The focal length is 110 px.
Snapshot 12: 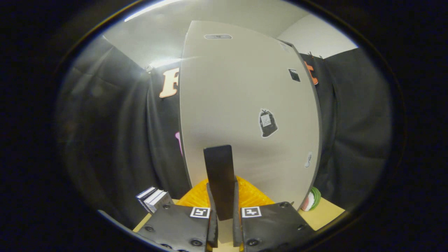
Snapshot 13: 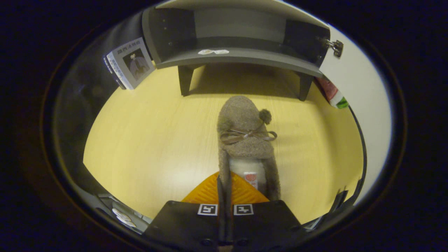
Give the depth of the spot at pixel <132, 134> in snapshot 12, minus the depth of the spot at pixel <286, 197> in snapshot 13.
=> 0.355 m
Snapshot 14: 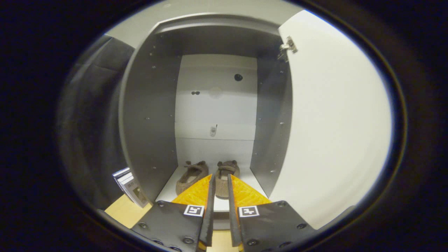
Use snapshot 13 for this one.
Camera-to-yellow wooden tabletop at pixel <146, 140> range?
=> About 0.171 m
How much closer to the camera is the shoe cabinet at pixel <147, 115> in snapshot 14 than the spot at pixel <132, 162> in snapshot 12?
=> 0.182 m
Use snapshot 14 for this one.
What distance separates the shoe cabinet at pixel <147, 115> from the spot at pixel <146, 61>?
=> About 0.174 m
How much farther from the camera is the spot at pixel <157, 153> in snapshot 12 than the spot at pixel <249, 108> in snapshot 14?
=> 0.082 m
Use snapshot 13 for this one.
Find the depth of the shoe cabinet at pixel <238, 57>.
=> About 0.125 m
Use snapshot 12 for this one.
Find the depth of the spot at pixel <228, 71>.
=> About 0.151 m
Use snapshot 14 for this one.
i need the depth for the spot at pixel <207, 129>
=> About 0.476 m
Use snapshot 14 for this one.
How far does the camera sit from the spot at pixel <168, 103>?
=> About 0.383 m
